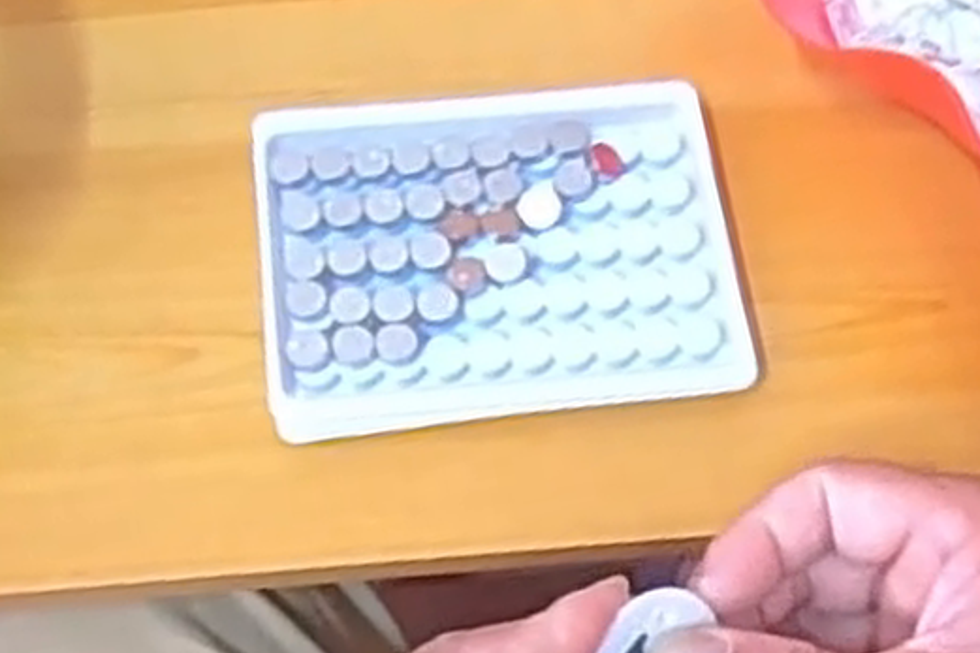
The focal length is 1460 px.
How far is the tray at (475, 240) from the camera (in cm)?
41.2
